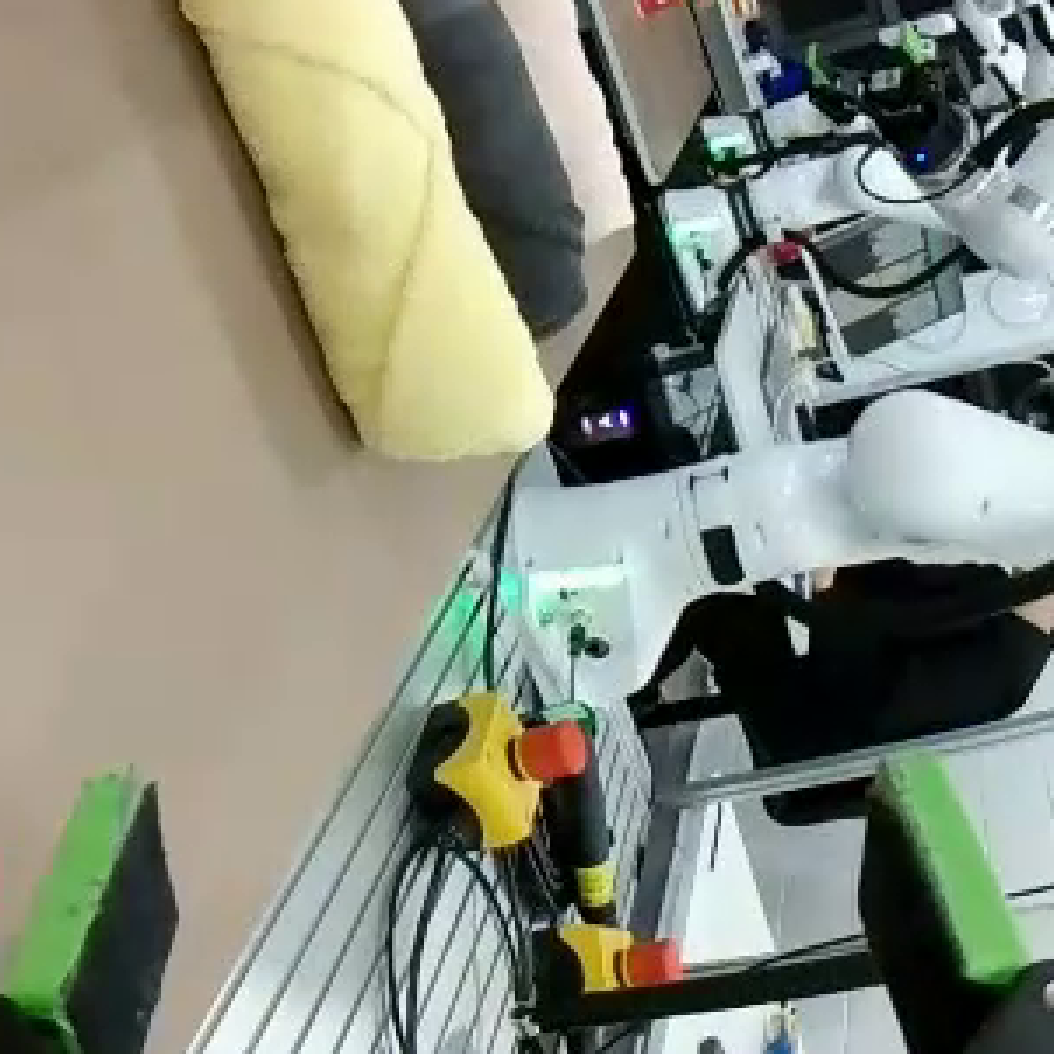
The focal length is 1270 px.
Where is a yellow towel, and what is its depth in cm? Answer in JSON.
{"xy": [369, 183], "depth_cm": 45.6}
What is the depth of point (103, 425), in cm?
36.3
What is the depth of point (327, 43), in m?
0.440
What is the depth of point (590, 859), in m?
0.940
